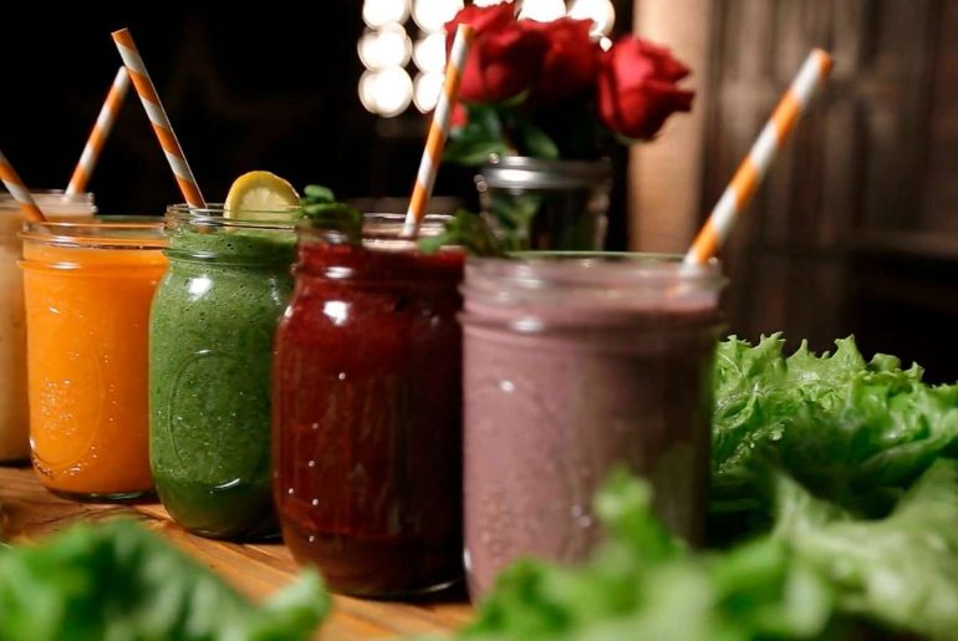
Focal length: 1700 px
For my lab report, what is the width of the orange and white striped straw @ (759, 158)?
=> 0.008 m
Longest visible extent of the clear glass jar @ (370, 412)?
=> 0.141 m
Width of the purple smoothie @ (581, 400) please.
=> 0.091 m
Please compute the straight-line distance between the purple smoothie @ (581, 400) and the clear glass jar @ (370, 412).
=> 0.090 m
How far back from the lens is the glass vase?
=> 1.031 m
